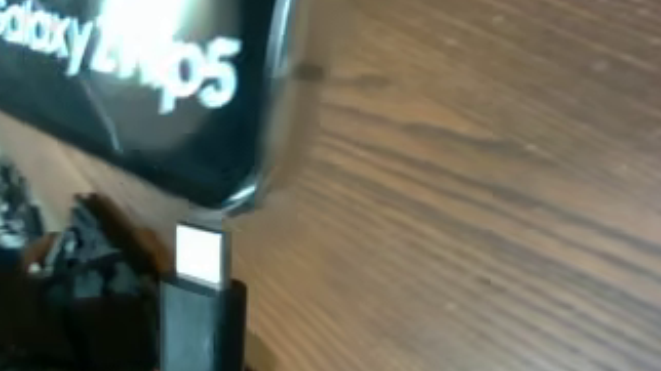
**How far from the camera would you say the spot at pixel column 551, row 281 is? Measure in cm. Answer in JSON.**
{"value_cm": 30.0}

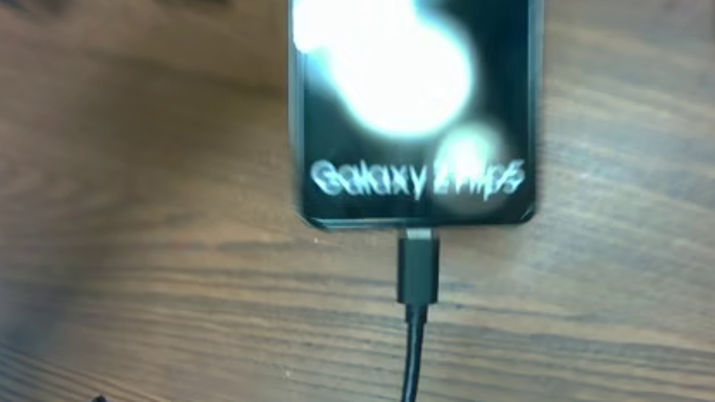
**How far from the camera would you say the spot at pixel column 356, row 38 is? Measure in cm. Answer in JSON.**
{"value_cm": 15.8}

